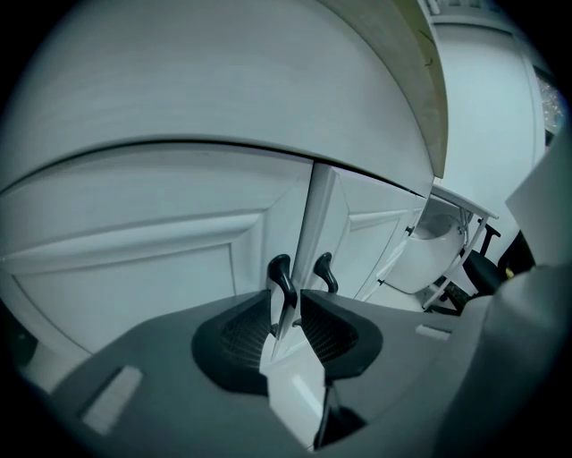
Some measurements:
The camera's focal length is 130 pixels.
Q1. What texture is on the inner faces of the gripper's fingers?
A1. ridged, with fine parallel lines

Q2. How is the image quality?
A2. The image is a bit soft, with a cool tint, fisheye distortion and dark corners.

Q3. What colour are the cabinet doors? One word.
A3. White

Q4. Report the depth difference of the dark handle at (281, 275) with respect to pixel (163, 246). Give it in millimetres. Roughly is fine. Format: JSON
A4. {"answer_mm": 43}

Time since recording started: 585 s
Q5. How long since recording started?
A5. 585 seconds

